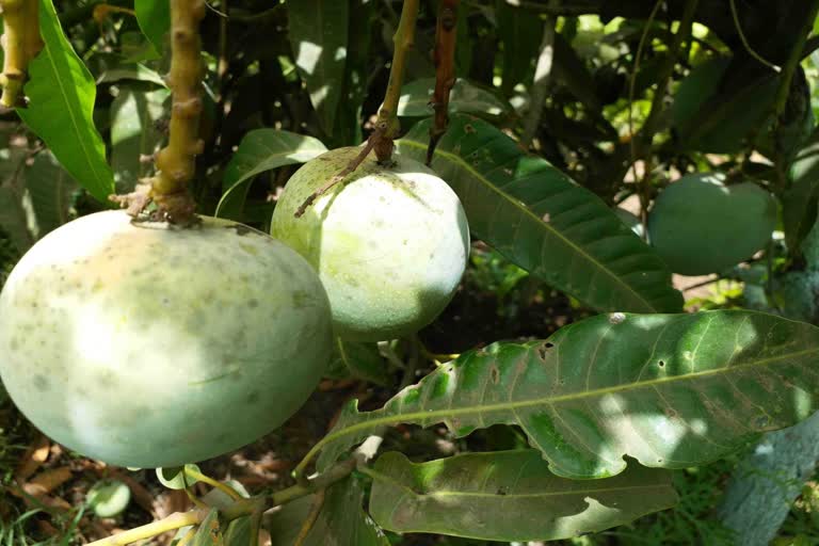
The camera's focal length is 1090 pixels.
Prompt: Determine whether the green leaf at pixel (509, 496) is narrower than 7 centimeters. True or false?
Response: true

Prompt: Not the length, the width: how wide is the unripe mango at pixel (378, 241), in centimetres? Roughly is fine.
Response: 9

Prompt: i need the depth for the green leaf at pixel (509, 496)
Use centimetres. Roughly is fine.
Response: 49

